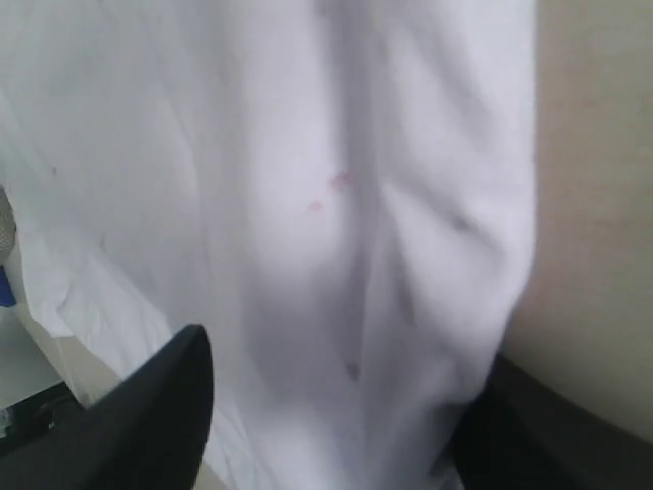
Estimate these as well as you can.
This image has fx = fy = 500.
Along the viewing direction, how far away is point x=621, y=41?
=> 0.072 metres
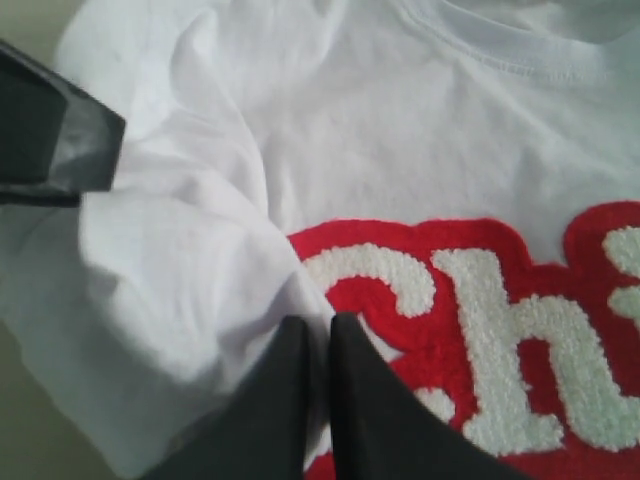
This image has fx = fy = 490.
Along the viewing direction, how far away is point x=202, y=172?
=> 0.158 metres
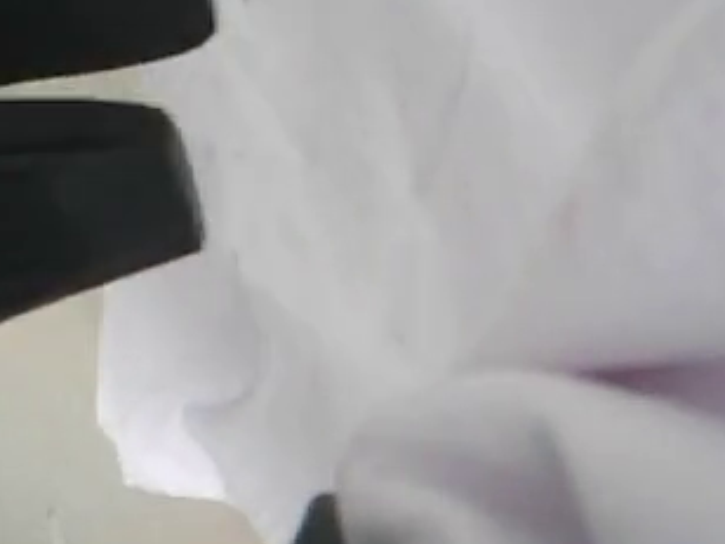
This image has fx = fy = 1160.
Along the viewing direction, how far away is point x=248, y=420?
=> 0.286 metres
